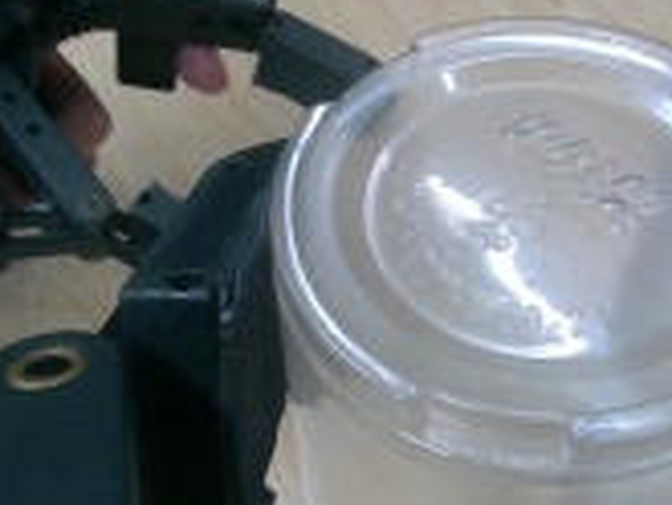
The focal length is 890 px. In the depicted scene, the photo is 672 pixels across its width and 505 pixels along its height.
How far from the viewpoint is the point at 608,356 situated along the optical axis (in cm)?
7.2

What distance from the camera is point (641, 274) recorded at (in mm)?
77

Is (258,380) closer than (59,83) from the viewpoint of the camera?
Yes

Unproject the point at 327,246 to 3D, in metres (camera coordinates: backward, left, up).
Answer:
(-0.081, 0.001, 0.001)

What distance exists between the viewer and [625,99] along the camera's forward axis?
0.290ft

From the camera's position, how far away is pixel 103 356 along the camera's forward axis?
0.071 meters

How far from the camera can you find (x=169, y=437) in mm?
76

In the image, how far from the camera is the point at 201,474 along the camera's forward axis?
78 millimetres

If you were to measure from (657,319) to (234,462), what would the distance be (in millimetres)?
38

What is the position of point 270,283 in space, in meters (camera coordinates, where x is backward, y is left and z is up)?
(-0.083, 0.006, -0.003)

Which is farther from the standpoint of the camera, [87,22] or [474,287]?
[87,22]

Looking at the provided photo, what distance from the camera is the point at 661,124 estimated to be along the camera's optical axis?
0.086 m

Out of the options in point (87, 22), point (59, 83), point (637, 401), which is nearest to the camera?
point (637, 401)

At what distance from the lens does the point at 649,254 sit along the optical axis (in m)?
0.078

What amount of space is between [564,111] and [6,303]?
0.336m

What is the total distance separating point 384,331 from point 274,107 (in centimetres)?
35.8

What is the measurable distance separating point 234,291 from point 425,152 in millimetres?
25

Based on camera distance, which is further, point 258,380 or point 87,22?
point 87,22

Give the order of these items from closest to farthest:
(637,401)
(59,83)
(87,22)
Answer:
(637,401) < (87,22) < (59,83)

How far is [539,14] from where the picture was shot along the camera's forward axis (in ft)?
1.429

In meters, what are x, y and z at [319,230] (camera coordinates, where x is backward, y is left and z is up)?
(-0.082, 0.001, 0.002)

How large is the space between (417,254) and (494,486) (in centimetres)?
2.1
